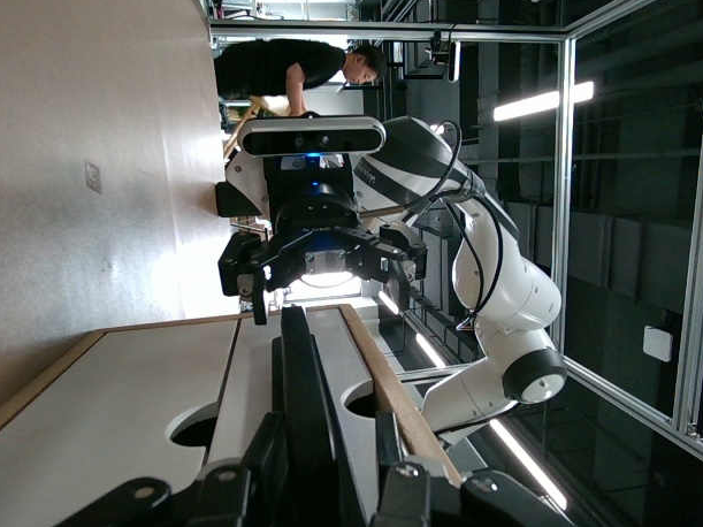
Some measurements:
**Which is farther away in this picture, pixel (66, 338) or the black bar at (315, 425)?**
pixel (66, 338)

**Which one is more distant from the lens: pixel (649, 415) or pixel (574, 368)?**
pixel (574, 368)

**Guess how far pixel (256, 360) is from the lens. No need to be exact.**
0.3 m

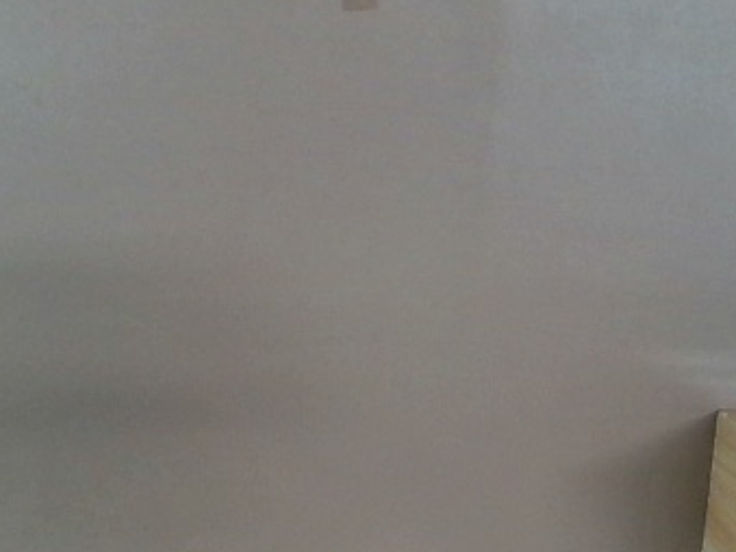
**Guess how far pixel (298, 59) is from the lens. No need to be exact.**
0.6 m

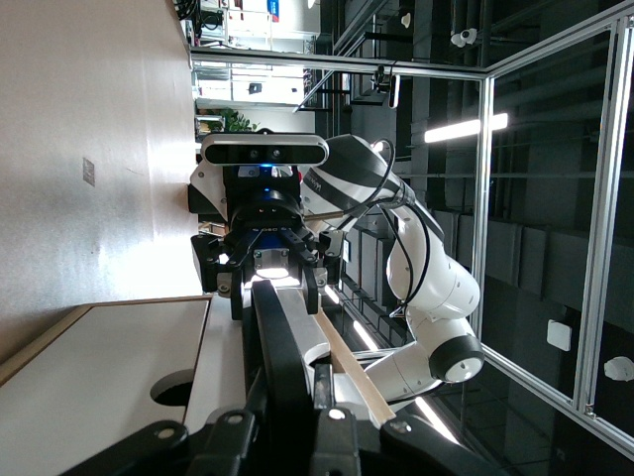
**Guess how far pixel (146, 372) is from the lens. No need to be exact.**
0.2 m

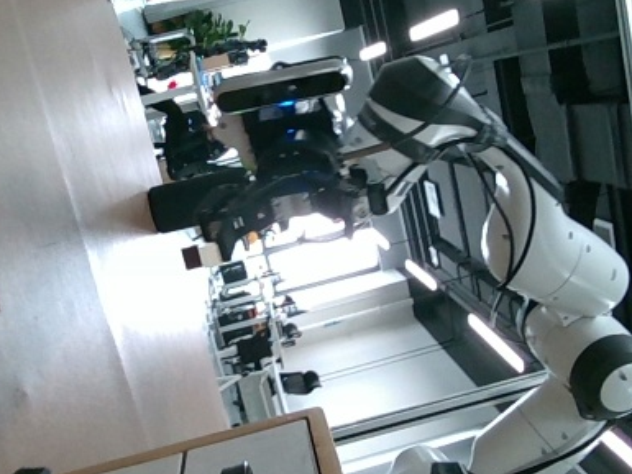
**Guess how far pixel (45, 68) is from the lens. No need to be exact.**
0.7 m

